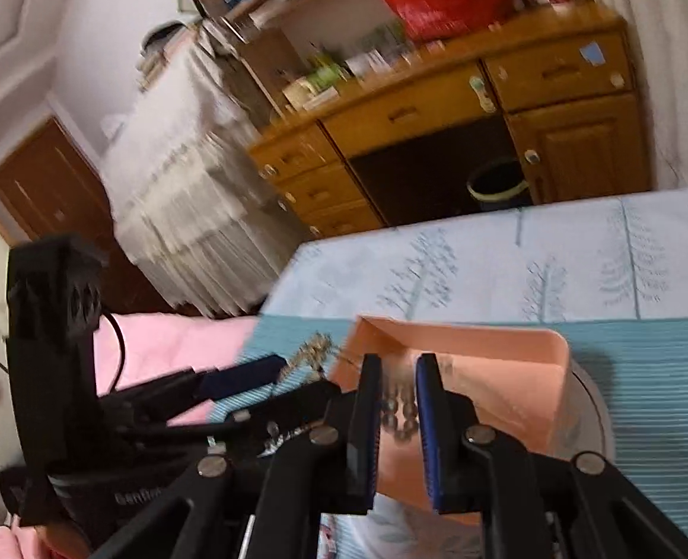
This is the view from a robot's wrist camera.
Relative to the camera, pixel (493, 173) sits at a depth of 1.17 m.
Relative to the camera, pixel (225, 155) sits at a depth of 1.24 m.
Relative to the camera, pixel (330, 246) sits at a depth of 0.52 m.
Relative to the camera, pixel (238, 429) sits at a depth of 0.13 m.
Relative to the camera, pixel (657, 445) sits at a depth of 0.14 m.
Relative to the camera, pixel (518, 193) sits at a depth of 0.99 m.
